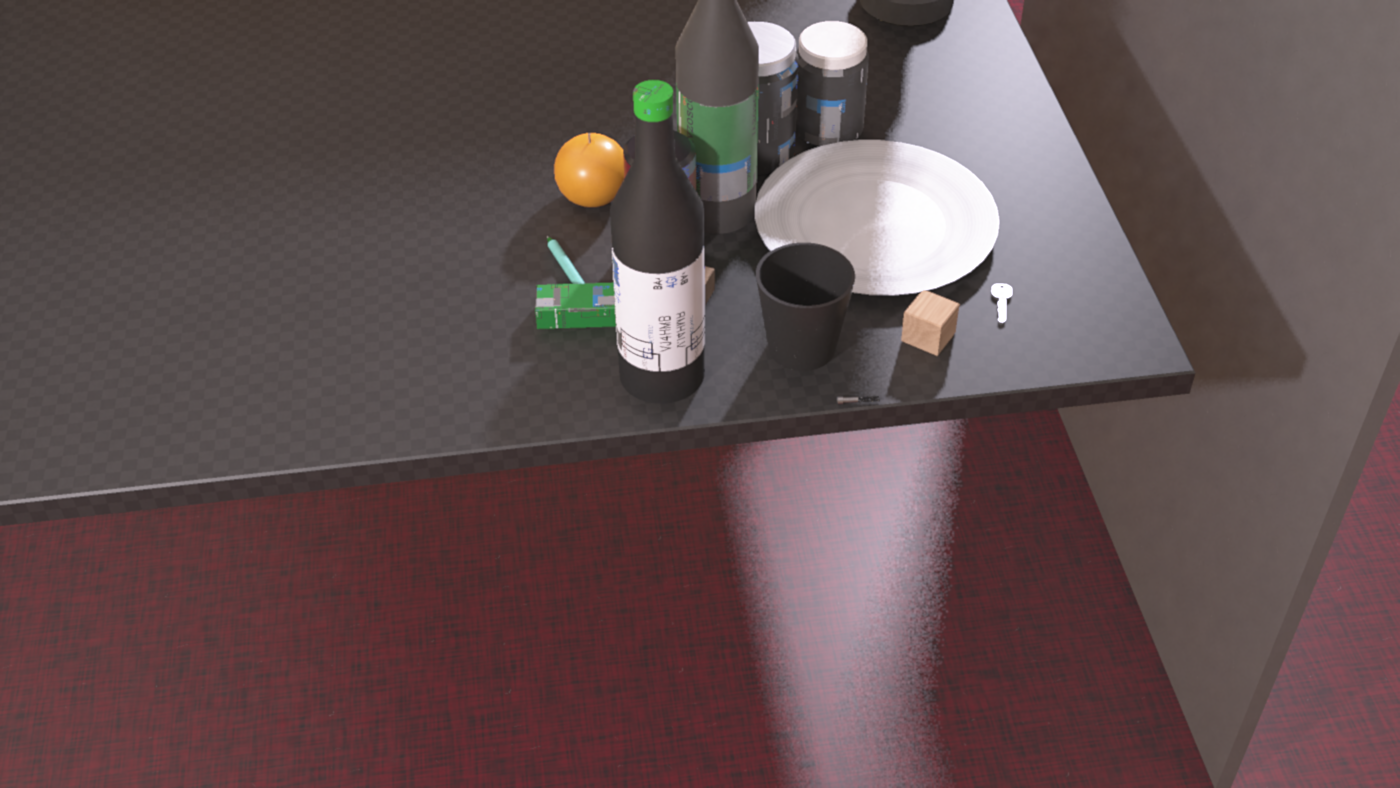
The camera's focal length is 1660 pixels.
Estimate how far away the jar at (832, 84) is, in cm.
164.6
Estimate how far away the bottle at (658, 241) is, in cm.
133.2
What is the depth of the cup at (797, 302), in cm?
146.2
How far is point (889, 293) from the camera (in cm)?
152.5
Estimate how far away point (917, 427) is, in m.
2.423
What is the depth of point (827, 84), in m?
1.644
